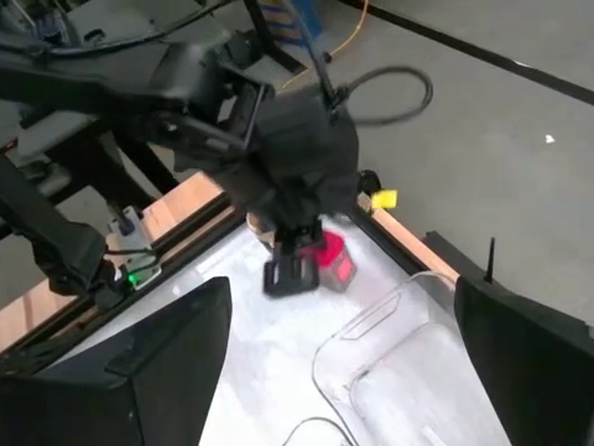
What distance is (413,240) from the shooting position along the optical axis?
1.815 ft

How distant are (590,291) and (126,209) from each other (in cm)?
137.2

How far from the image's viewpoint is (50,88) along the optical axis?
0.291 metres

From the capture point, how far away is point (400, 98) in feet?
6.760

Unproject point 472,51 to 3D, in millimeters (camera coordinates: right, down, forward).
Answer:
(932, -912, 2108)

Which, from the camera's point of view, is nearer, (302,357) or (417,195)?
(302,357)

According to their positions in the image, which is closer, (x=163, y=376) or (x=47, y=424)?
(x=47, y=424)

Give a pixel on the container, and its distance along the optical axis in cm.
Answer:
(332, 259), 49.8 cm

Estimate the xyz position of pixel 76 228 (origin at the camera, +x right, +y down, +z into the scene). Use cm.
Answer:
(-29.4, 0.7, 53.9)

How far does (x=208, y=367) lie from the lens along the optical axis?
8.9 cm

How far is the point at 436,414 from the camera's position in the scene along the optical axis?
0.429 metres

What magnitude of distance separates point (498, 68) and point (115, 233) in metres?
1.988

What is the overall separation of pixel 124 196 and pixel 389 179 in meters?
1.185

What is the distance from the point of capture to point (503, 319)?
0.082 metres

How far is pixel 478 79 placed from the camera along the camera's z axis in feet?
6.468

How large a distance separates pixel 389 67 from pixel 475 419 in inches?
84.35

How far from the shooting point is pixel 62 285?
569 millimetres

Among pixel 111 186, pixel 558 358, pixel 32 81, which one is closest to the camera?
pixel 558 358
